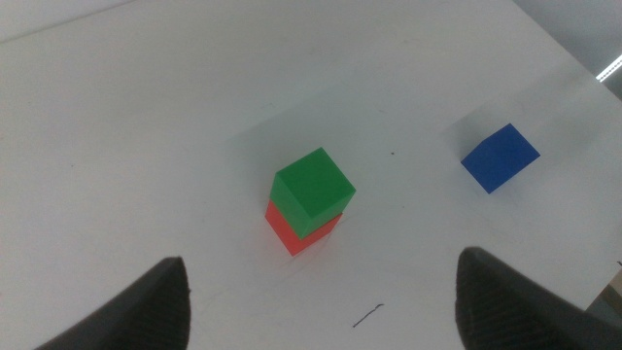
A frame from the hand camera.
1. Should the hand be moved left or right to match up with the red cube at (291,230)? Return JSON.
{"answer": "left"}
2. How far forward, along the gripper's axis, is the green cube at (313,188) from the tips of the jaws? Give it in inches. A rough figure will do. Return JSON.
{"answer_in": 9}
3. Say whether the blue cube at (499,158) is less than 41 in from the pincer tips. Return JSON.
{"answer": true}
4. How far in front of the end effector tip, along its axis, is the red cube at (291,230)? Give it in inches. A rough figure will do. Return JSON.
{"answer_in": 10}
